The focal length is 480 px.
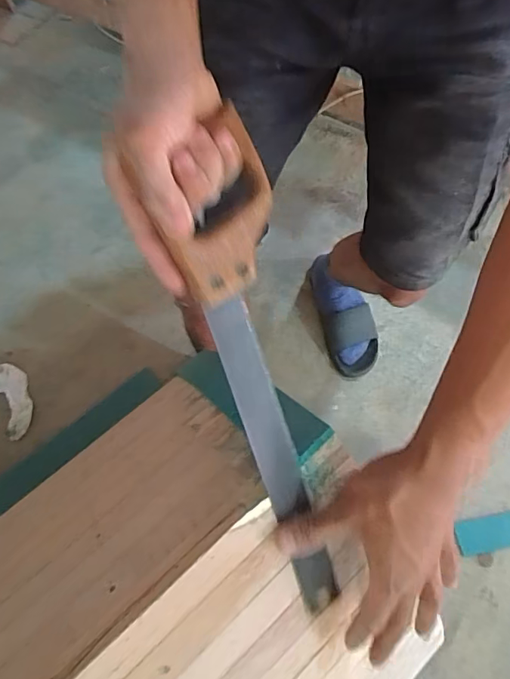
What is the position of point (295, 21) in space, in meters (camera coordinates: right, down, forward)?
(0.036, -0.283, 0.392)

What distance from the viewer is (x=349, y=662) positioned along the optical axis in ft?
1.513

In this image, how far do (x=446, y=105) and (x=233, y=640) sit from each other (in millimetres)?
481

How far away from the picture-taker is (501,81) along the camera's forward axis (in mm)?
396

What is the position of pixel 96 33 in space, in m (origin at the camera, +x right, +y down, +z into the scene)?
(-0.513, -0.992, 1.437)

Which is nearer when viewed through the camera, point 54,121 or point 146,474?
point 146,474

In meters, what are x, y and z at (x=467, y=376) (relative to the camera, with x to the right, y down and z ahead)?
(0.134, 0.021, 0.310)

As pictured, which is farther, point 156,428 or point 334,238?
point 334,238

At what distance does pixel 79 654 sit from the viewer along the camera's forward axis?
357mm

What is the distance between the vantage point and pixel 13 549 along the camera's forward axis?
1.664 ft

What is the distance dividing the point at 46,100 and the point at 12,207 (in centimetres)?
37.8

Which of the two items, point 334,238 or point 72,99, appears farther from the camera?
point 72,99

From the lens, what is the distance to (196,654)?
379 mm

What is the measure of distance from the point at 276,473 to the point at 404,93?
1.180 feet

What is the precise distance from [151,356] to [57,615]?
0.701 metres

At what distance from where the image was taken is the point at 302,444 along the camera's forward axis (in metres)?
0.389

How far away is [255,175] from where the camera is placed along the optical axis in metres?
0.332

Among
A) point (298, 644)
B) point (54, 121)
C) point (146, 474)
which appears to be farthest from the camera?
point (54, 121)

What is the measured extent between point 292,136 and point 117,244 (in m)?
0.805

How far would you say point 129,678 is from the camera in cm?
36.0

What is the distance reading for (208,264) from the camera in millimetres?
324

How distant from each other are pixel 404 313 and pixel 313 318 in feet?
0.682

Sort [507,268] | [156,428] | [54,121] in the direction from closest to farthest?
1. [507,268]
2. [156,428]
3. [54,121]
